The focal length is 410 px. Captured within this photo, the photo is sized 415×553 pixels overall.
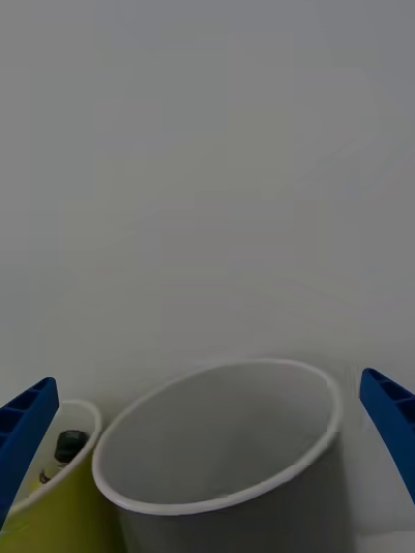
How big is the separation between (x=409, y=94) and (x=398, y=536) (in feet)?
1.49

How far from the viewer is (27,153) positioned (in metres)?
0.40

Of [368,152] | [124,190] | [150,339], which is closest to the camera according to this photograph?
[368,152]

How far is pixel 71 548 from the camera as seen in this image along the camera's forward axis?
32.2cm

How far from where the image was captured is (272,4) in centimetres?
33.3

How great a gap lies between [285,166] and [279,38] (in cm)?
10.7

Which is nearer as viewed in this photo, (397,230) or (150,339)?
(397,230)

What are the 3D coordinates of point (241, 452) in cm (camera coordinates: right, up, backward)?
(3.5, -17.7, -41.3)

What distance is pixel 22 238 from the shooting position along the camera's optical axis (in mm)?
417

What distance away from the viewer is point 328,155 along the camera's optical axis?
35.3 centimetres

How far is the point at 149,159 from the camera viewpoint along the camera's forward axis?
1.236ft

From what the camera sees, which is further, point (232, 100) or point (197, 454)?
point (197, 454)

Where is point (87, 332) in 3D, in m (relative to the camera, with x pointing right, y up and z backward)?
(-0.128, -0.060, -0.435)

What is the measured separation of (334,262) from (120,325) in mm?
225

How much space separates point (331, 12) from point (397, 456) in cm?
34.6

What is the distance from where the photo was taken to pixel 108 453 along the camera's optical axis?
13.63 inches

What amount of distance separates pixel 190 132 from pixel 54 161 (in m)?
0.14

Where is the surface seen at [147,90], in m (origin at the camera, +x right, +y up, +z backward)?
(-0.055, 0.170, -0.365)

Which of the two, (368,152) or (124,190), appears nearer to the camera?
(368,152)

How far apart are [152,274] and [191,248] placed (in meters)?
0.05

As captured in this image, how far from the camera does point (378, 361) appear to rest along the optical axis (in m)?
0.40

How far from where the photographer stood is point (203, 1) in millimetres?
341

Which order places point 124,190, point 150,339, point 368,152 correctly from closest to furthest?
point 368,152 → point 124,190 → point 150,339
